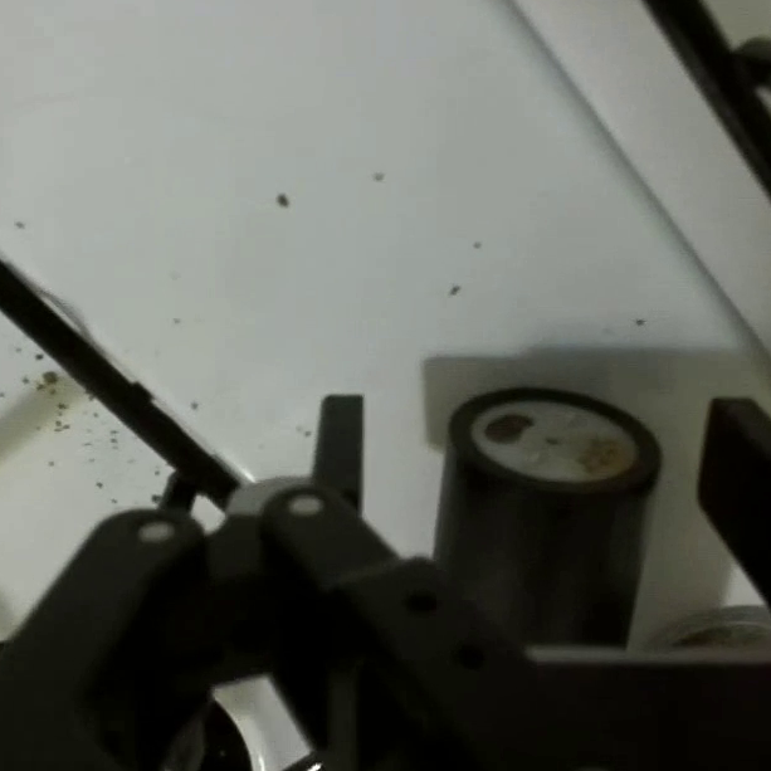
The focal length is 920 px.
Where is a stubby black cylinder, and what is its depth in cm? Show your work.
Pixel: (549, 453)
Endpoints: (440, 499), (642, 535)
Span in pixels = sqrt((642 - 440)^2 + (535 - 499)^2) = 205 px
True span ≈ 3.7 cm
Distance from the camera = focal length * true span / span in pixels = 920 * 3.7 / 205 = 16.6 cm
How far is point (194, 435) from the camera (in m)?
0.191
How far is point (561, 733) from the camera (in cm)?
7.4
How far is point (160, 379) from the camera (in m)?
0.185
